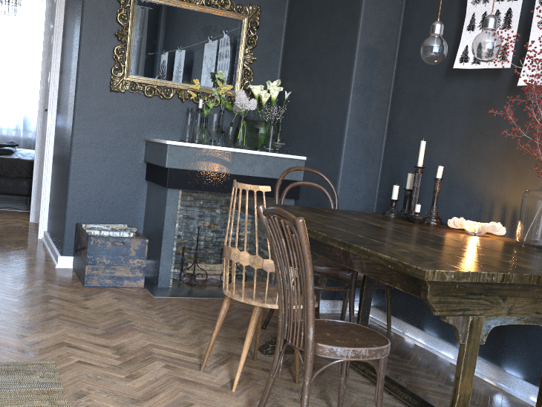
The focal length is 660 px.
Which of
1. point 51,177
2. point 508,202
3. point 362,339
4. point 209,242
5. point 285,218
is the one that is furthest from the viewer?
point 51,177

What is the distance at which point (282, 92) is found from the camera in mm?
5032

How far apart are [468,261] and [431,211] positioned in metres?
1.24

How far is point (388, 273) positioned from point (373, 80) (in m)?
2.07

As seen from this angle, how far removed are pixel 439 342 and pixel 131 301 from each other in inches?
70.3

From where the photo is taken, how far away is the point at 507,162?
3275 mm

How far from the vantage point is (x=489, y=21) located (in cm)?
254

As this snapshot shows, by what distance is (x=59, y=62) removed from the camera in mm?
5478

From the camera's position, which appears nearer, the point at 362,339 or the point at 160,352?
the point at 362,339

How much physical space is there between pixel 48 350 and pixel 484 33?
2237 mm

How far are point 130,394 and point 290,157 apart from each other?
2.39 metres

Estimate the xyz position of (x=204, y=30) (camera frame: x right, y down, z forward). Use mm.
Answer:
(-479, -1242, 4796)

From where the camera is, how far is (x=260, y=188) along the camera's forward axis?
2647 millimetres

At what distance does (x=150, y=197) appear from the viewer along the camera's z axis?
4680 millimetres

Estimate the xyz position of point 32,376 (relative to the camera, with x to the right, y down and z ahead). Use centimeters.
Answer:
(-94, 68, 255)

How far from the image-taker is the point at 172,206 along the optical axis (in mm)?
4307

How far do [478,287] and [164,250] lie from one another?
2.59m

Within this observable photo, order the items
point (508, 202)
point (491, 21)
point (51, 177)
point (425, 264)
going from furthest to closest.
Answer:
1. point (51, 177)
2. point (508, 202)
3. point (491, 21)
4. point (425, 264)

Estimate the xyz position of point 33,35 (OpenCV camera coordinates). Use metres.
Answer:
(-3.45, -2.43, 9.61)

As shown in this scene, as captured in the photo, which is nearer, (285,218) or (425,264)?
(425,264)

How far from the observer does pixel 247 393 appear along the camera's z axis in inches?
105

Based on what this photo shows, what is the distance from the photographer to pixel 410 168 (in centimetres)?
398

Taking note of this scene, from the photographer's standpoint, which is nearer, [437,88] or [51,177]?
[437,88]
